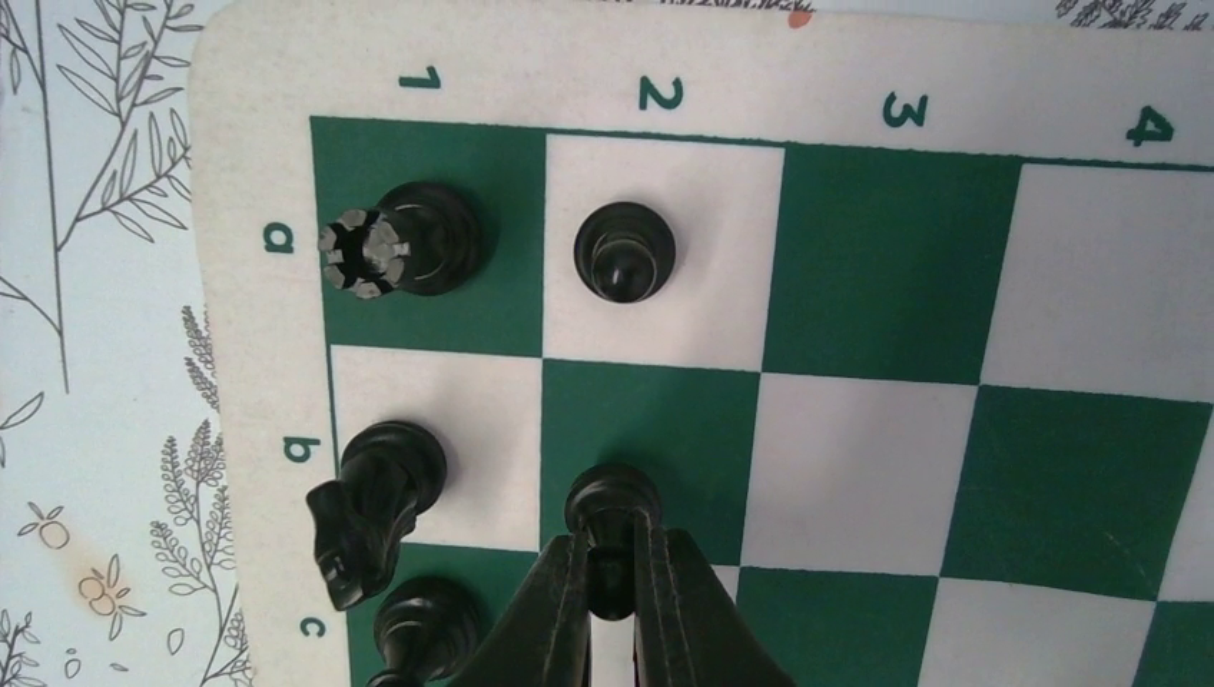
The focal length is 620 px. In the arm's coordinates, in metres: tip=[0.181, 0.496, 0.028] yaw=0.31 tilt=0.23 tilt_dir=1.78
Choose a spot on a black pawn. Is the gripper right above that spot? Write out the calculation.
Black pawn: at (613, 498)
Spot straight below the gripper: (622, 567)
Gap right in the image ≈ -0.001 m
Gap up in the image ≈ 0.007 m
Image right, in the arm's axes = (cos(yaw), sin(yaw)) = (cos(0.31), sin(0.31)) = (0.952, 0.305)
Image up, in the arm's axes = (-sin(yaw), cos(yaw)) = (-0.305, 0.952)
Move = gap right × image right + gap up × image up = -0.001 × (0.952, 0.305) + 0.007 × (-0.305, 0.952) = (-0.003, 0.006) m
New position = tip + move = (0.181, 0.496) + (-0.003, 0.006) = (0.178, 0.502) m
Distance to move = √((-0.003)² + 0.006²) = 0.007 m
Lined up (within 0.02 m)? 0.007 < 0.02, so yes
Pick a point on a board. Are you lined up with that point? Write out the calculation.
Board: at (888, 258)
Spot straight below the gripper: (622, 567)
Gap right in the image ≈ 0.044 m
Gap up in the image ≈ 0.046 m
Image right, in the arm's axes = (cos(yaw), sin(yaw)) = (cos(0.31), sin(0.31)) = (0.952, 0.305)
Image up, in the arm's axes = (-sin(yaw), cos(yaw)) = (-0.305, 0.952)
Move = gap right × image right + gap up × image up = 0.044 × (0.952, 0.305) + 0.046 × (-0.305, 0.952) = (0.028, 0.057) m
New position = tip + move = (0.181, 0.496) + (0.028, 0.057) = (0.209, 0.553) m
Distance to move = √(0.028² + 0.057²) = 0.064 m
Lined up (within 0.02 m)? 0.064 ≥ 0.02, so no
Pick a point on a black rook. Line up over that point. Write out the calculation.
Black rook: at (401, 241)
Spot straight below the gripper: (622, 567)
Gap right in the image ≈ -0.026 m
Gap up in the image ≈ 0.050 m
Image right, in the arm's axes = (cos(yaw), sin(yaw)) = (cos(0.31), sin(0.31)) = (0.952, 0.305)
Image up, in the arm's axes = (-sin(yaw), cos(yaw)) = (-0.305, 0.952)
Move = gap right × image right + gap up × image up = -0.026 × (0.952, 0.305) + 0.050 × (-0.305, 0.952) = (-0.040, 0.040) m
New position = tip + move = (0.181, 0.496) + (-0.040, 0.040) = (0.141, 0.536) m
Distance to move = √((-0.040)² + 0.040²) = 0.057 m
Already lined up (within 0.02 m)? 0.057 ≥ 0.02, so no
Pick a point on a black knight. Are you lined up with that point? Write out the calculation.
Black knight: at (375, 508)
Spot straight below the gripper: (622, 567)
Gap right in the image ≈ -0.037 m
Gap up in the image ≈ 0.011 m
Image right, in the arm's axes = (cos(yaw), sin(yaw)) = (cos(0.31), sin(0.31)) = (0.952, 0.305)
Image up, in the arm's axes = (-sin(yaw), cos(yaw)) = (-0.305, 0.952)
Move = gap right × image right + gap up × image up = -0.037 × (0.952, 0.305) + 0.011 × (-0.305, 0.952) = (-0.039, -0.001) m
New position = tip + move = (0.181, 0.496) + (-0.039, -0.001) = (0.142, 0.495) m
Distance to move = √((-0.039)² + (-0.001)²) = 0.039 m
Lined up (within 0.02 m)? 0.039 ≥ 0.02, so no
